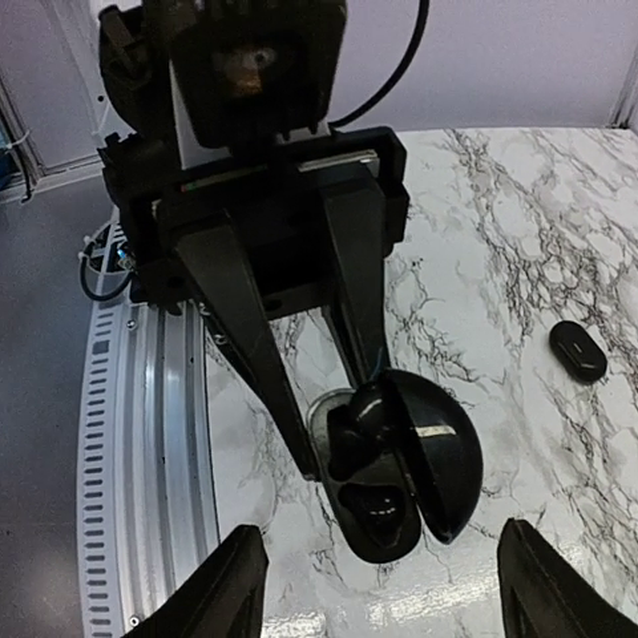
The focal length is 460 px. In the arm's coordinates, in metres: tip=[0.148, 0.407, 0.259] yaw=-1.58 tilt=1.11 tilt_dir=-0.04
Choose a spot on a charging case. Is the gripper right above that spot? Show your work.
Charging case: at (378, 511)
Going straight down, the gripper lands at: (381, 555)
Gap right in the picture ≈ -0.001 m
Gap up in the picture ≈ 0.010 m
Picture right, in the arm's axes = (cos(yaw), sin(yaw)) = (cos(-1.58), sin(-1.58)) = (-0.009, -1.000)
Picture up, in the arm's axes = (-sin(yaw), cos(yaw)) = (1.000, -0.009)
Move = gap right × picture right + gap up × picture up = -0.001 × (-0.009, -1.000) + 0.010 × (1.000, -0.009) = (0.010, 0.001) m
Target = tip + move = (0.148, 0.407) + (0.010, 0.001) = (0.158, 0.408) m
Length of the move = √(0.010² + 0.001²) = 0.010 m
Lined up (within 0.02 m)? 0.010 < 0.02, so yes
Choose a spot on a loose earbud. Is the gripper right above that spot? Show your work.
Loose earbud: at (578, 348)
Going straight down, the gripper lands at: (381, 555)
Gap right in the picture ≈ 0.194 m
Gap up in the picture ≈ 0.197 m
Picture right, in the arm's axes = (cos(yaw), sin(yaw)) = (cos(-1.58), sin(-1.58)) = (-0.009, -1.000)
Picture up, in the arm's axes = (-sin(yaw), cos(yaw)) = (1.000, -0.009)
Move = gap right × picture right + gap up × picture up = 0.194 × (-0.009, -1.000) + 0.197 × (1.000, -0.009) = (0.195, -0.196) m
Target = tip + move = (0.148, 0.407) + (0.195, -0.196) = (0.343, 0.211) m
Length of the move = √(0.195² + (-0.196)²) = 0.276 m
Lined up (within 0.02 m)? 0.276 ≥ 0.02, so no
